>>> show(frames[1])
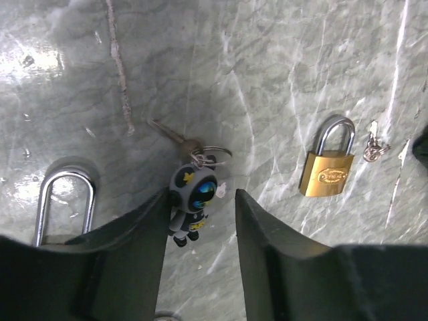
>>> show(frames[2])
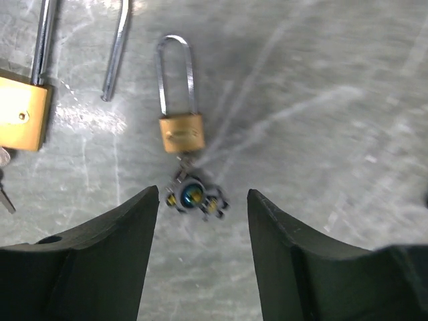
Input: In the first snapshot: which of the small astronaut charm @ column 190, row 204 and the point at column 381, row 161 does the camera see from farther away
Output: the point at column 381, row 161
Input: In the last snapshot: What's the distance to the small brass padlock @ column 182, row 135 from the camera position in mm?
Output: 190 mm
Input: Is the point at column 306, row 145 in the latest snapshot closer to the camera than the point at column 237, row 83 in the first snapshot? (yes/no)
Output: no
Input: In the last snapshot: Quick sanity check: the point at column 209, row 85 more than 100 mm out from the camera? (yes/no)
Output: yes
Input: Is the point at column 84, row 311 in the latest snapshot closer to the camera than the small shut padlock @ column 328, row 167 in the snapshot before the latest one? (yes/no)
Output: yes
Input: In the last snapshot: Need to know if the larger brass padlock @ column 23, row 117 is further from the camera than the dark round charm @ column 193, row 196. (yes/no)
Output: no
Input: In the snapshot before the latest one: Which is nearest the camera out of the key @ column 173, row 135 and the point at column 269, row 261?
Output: the point at column 269, row 261
